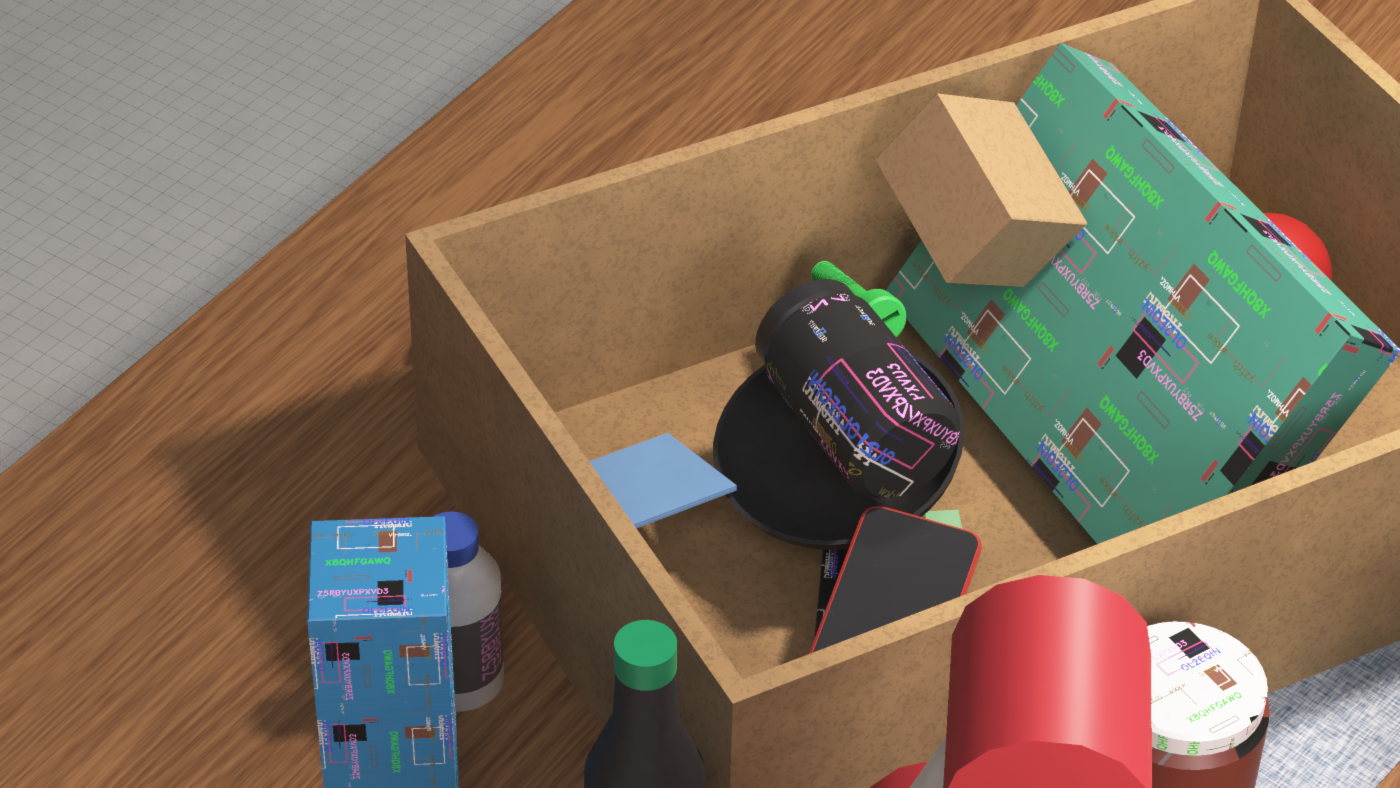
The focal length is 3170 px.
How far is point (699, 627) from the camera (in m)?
1.59
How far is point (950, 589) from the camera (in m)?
1.76
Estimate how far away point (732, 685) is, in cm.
156.5
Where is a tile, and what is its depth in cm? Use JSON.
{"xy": [659, 479], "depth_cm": 182.4}
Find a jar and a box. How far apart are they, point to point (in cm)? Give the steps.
Jar: pixel (857, 389), depth ≈ 176.2 cm
Box: pixel (1149, 321), depth ≈ 183.6 cm
Offset across the image ≈ 17.8 cm
Depth offset = 183.6 − 176.2 = 7.4 cm
Straight-line distance = √(offset across the image² + depth offset²) = √(17.8² + 7.4²) = 19.3 cm
